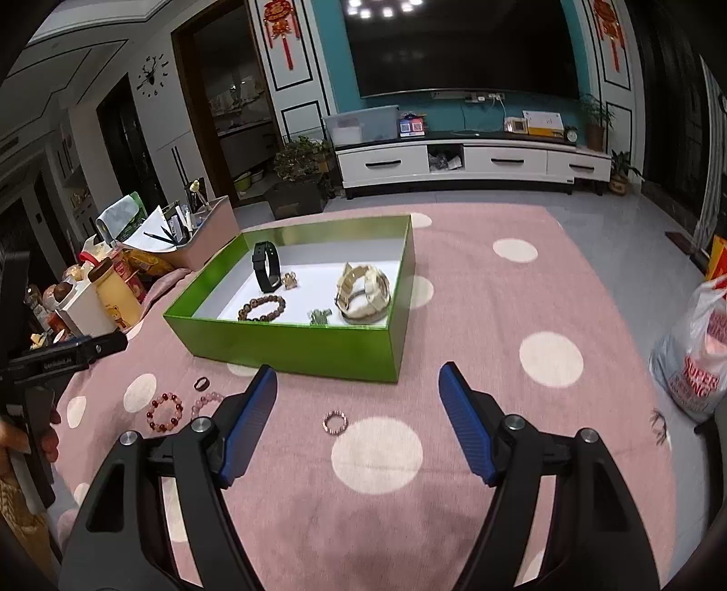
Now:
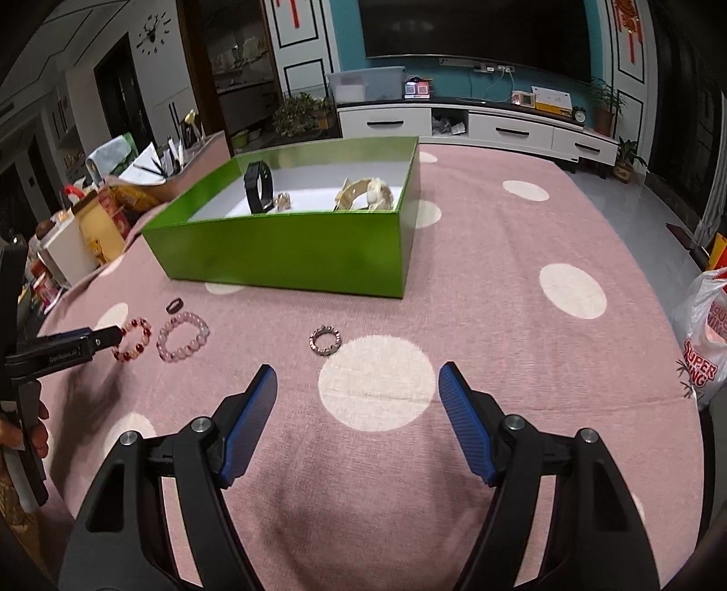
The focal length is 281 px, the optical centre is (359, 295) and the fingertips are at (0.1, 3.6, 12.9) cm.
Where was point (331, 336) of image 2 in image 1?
[339, 419]
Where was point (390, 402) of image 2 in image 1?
[387, 471]
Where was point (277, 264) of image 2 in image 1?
[291, 357]
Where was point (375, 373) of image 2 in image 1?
[375, 449]
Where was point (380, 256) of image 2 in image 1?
[377, 351]
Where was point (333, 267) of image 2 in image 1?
[339, 359]
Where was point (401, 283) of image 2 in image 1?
[396, 370]
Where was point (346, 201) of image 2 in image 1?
[347, 286]
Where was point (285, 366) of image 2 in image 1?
[304, 443]
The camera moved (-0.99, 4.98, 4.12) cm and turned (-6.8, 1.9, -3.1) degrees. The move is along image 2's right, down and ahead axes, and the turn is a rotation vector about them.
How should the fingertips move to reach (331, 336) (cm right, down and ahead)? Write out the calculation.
Match in image 1: (339, 419)
Lens distortion: too large to triangulate
Depth by eye ≈ 19.8 cm
Right of the camera = (x - centre x) · depth / focal length = (331 - 359) · 19.8 / 281 = -2.0 cm
Down from the camera = (y - centre y) · depth / focal length = (336 - 295) · 19.8 / 281 = 2.9 cm
From the fingertips = (right, down, depth) - fingertips = (-2.0, 2.9, 19.8) - (0.1, 3.6, 12.9) = (-2.1, -0.7, 6.9) cm
Between the fingers? no
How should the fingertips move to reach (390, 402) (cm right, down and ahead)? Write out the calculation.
Match in image 1: (387, 471)
Lens distortion: too large to triangulate
Depth by eye ≈ 15.7 cm
Right of the camera ≈ 1.8 cm
Down from the camera ≈ 6.3 cm
From the fingertips = (right, down, depth) - fingertips = (1.8, 6.3, 15.7) - (0.1, 3.6, 12.9) = (1.7, 2.7, 2.8) cm
Between the fingers? no
